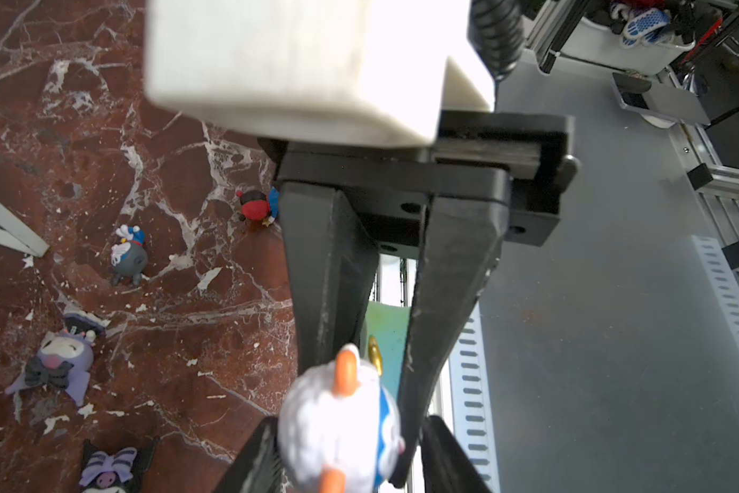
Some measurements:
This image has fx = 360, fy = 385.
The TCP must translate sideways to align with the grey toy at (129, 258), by 196 millimeters to the left.
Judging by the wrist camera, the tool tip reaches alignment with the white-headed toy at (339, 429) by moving up.
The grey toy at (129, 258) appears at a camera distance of 319 millimeters.
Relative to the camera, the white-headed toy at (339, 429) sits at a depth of 77 millimeters.
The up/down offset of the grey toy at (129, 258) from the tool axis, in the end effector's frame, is 75 millimeters down.
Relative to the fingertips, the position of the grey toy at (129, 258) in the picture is higher.
